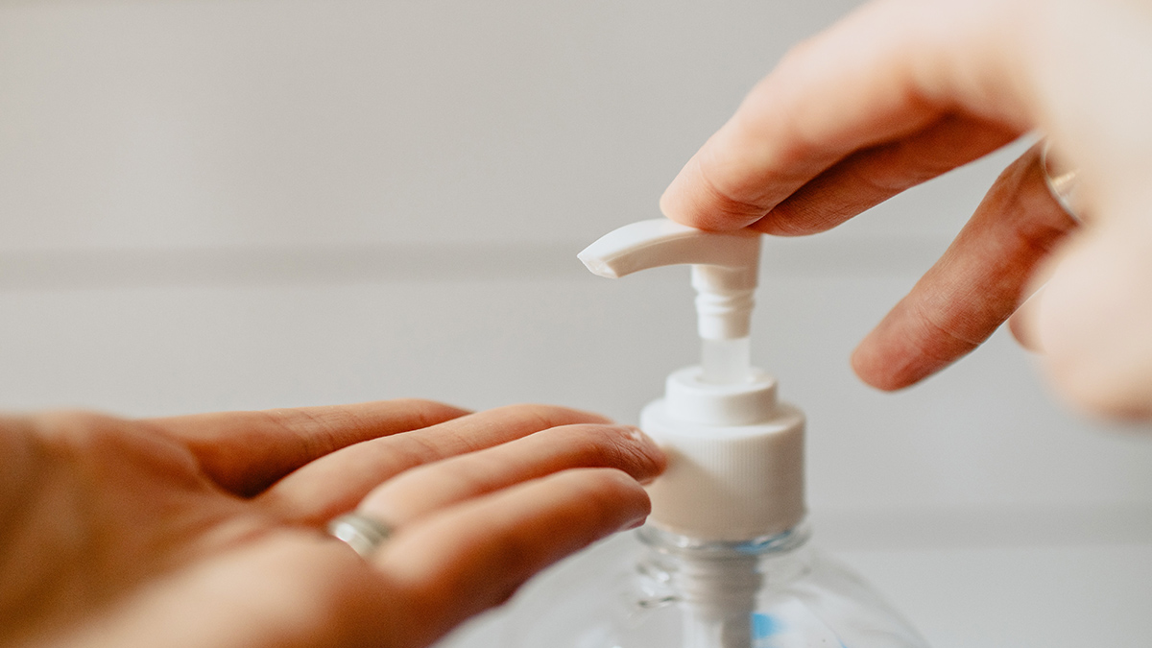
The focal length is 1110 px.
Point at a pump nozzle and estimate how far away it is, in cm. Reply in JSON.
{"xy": [709, 282], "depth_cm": 19.3}
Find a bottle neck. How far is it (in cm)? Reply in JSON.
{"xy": [722, 580], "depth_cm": 20.9}
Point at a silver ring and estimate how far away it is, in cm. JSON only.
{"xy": [1060, 181], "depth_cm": 18.4}
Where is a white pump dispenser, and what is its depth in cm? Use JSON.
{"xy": [715, 395], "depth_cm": 19.6}
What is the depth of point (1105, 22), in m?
0.133
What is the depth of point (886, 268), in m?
0.302
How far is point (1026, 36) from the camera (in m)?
0.140
